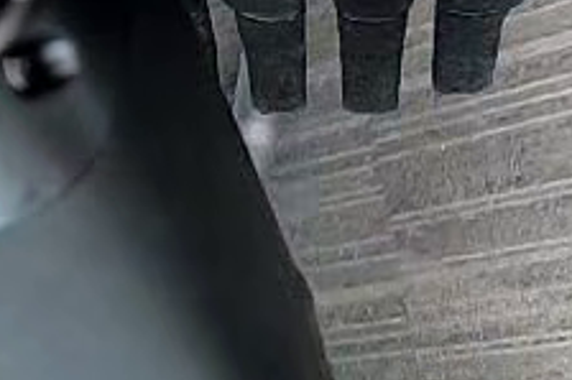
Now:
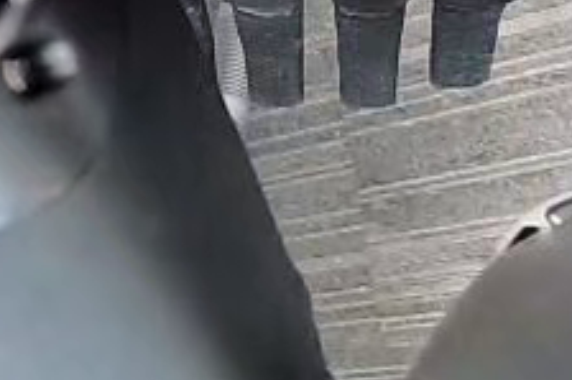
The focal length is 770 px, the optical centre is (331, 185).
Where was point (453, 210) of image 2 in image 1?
[490, 235]
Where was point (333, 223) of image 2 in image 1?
[364, 251]
